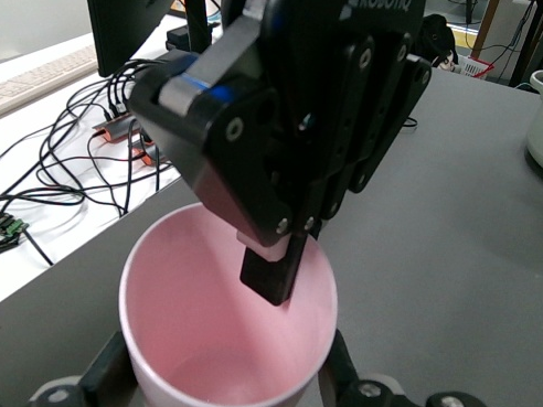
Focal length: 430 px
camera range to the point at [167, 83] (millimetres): 101
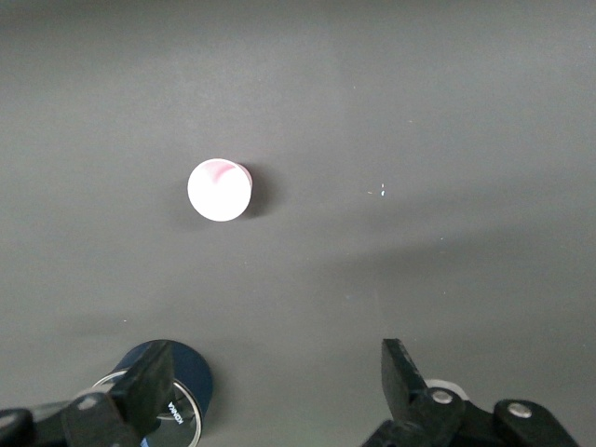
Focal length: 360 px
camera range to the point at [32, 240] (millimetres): 545
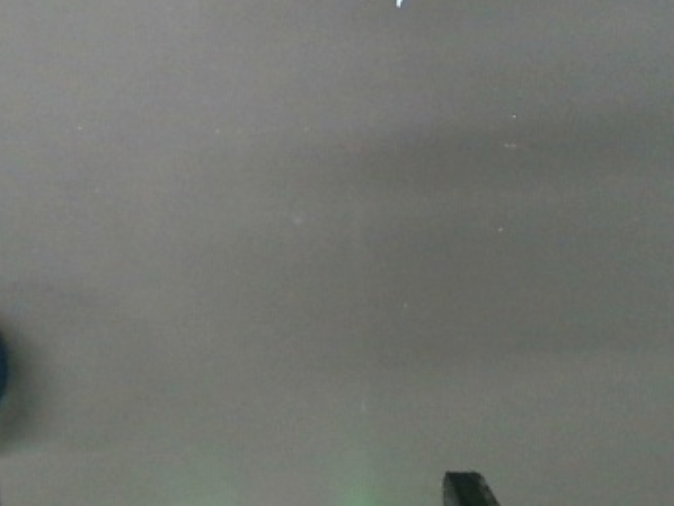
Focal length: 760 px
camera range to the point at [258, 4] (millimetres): 467
